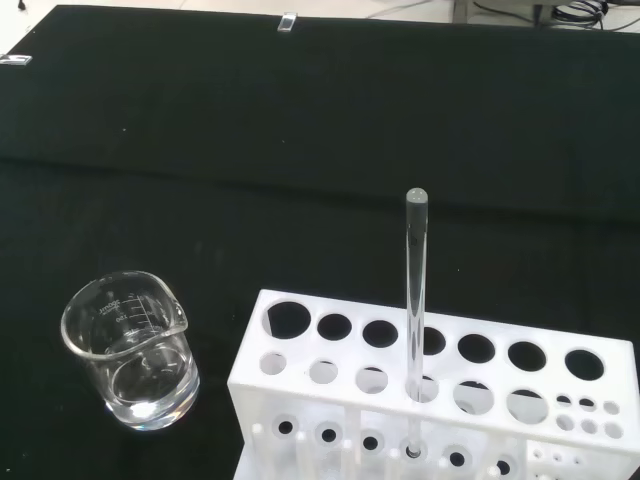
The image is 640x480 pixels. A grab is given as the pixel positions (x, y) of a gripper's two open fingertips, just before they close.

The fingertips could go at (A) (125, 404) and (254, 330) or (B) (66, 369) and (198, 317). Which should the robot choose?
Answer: B

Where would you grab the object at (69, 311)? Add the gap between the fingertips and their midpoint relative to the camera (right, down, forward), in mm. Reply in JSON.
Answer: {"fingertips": [[61, 372], [193, 306]], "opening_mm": 90, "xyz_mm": [-126, 64, 401]}

